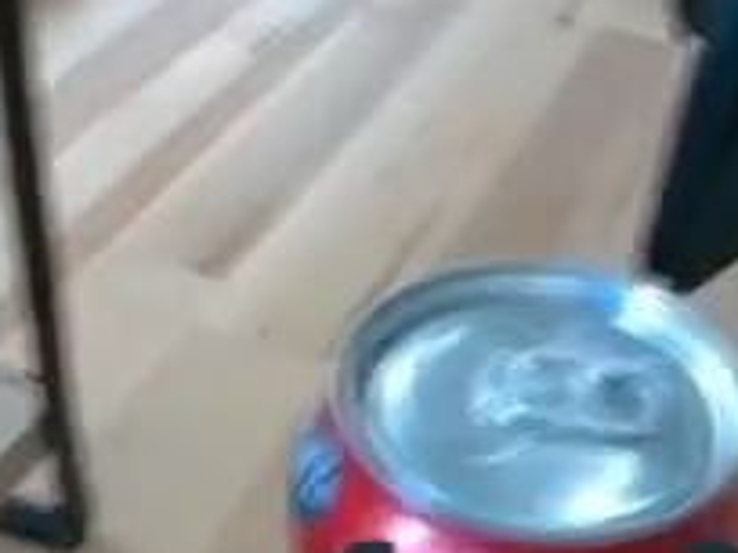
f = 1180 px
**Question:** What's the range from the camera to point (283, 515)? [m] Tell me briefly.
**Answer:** The camera sees point (283, 515) at a depth of 0.294 m.

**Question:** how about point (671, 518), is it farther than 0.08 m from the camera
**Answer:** Yes.

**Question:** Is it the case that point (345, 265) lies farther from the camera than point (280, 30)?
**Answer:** No.

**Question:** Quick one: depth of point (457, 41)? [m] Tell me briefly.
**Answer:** The distance between the lens and point (457, 41) is 0.519 m.

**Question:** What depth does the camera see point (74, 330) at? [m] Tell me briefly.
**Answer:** Point (74, 330) appears at a camera distance of 0.351 m.

